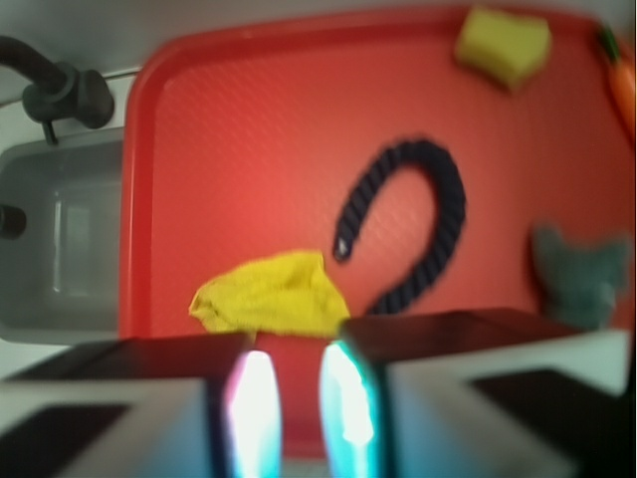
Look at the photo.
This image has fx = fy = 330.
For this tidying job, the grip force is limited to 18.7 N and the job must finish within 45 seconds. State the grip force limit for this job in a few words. 18.7 N
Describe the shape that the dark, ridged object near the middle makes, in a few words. a curved hook or U shape
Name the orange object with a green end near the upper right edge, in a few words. a carrot
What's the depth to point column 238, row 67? Maybe 10.1 inches.
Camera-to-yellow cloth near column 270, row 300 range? It's 9.0 inches away.
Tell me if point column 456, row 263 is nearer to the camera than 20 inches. Yes
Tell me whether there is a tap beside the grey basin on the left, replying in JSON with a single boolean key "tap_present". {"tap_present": true}
